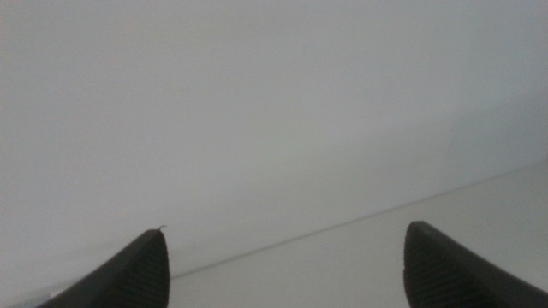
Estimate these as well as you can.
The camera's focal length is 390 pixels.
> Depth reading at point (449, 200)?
72.8 centimetres.
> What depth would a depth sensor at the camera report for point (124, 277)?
8.8 centimetres.
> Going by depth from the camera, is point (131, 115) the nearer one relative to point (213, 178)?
Yes.
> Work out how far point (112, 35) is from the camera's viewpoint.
40.4 centimetres.
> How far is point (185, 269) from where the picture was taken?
62.6 centimetres.
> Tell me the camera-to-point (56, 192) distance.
47.9 centimetres.
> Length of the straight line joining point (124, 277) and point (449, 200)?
73.4 centimetres.
